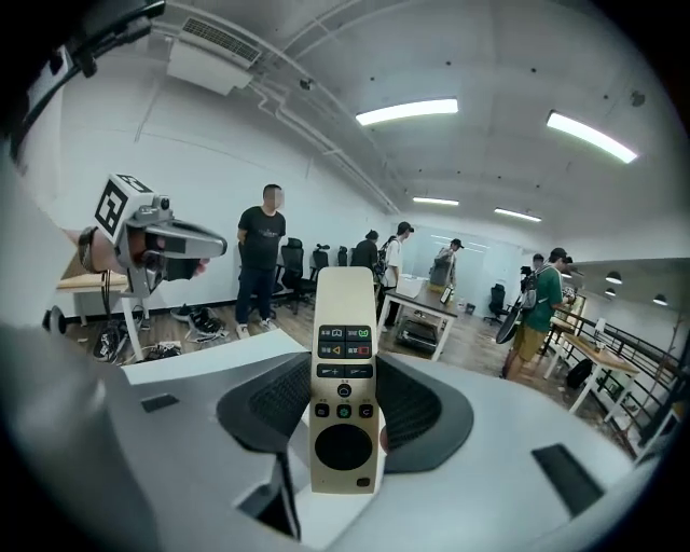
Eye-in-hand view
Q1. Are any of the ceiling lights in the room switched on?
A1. Yes, several of the ceiling lights are switched on.

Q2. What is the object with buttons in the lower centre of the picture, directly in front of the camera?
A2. A cream remote control

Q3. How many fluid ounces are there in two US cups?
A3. 16 fluid ounces

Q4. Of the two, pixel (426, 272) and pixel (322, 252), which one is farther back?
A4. I'd go with pixel (426, 272).

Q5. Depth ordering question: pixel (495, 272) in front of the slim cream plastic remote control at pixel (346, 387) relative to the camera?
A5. nope

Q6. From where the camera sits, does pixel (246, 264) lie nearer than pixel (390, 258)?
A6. yep

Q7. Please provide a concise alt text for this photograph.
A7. A fisheye view from a gripper holding a cream remote control in a spacious room where several people are standing.

